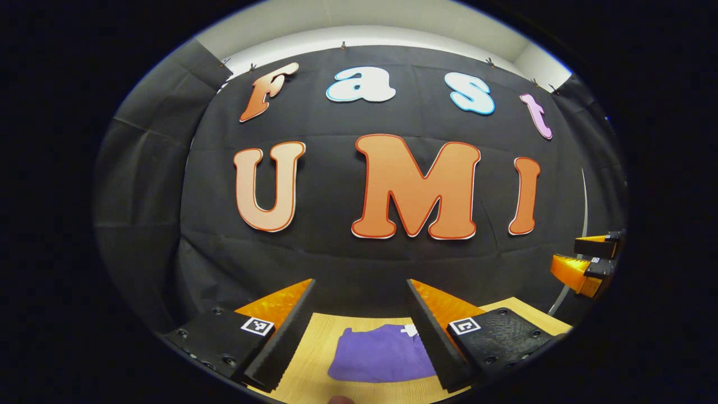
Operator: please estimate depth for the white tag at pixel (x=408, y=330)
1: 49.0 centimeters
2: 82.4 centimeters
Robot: 1: 49.0 centimeters
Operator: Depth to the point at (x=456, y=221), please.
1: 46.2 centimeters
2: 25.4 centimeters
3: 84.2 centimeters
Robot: 1: 46.2 centimeters
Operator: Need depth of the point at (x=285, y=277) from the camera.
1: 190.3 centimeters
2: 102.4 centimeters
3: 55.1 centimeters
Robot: 3: 55.1 centimeters
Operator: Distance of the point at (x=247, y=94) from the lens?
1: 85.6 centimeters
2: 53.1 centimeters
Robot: 2: 53.1 centimeters
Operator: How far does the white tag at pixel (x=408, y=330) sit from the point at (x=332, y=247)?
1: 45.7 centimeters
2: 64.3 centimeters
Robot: 1: 45.7 centimeters
